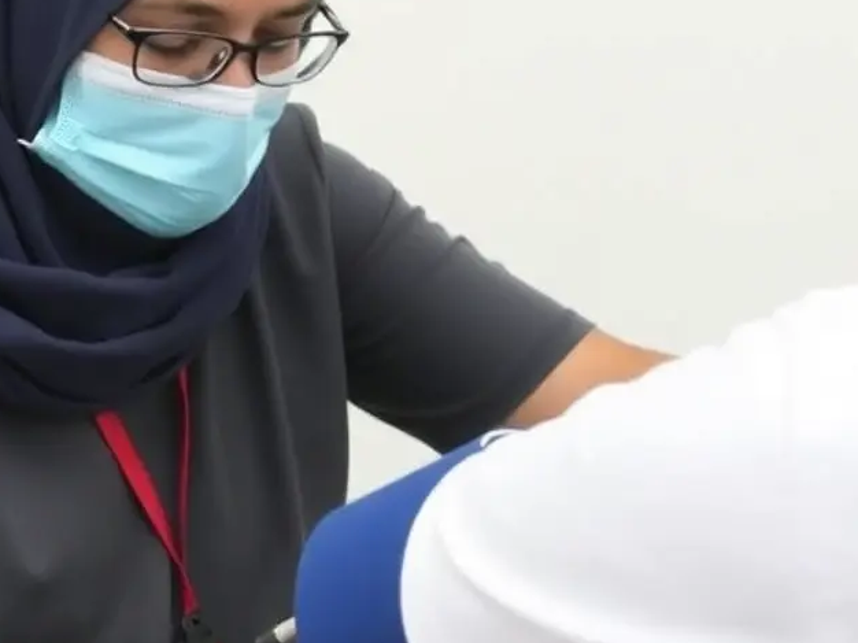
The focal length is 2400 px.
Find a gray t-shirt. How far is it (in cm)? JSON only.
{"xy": [52, 516], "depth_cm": 133.1}
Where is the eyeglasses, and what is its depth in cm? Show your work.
Pixel: (222, 51)
Edges: (133, 59), (343, 43)
Size in pixels = sqrt((343 - 133)**2 + (59 - 43)**2) = 211 px
Actual size ~ 11.7 cm
Depth = focal length * actual size / size in pixels = 2400 * 11.7 / 211 = 133.1 cm
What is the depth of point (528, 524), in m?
0.979
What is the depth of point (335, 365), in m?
1.490
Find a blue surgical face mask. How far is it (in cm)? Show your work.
Pixel: (156, 144)
Edges: (39, 129), (263, 155)
Size in pixels = sqrt((263 - 39)**2 + (155 - 129)**2) = 226 px
Actual size ~ 12.6 cm
Depth = focal length * actual size / size in pixels = 2400 * 12.6 / 226 = 133.8 cm
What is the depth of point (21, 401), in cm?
131.7
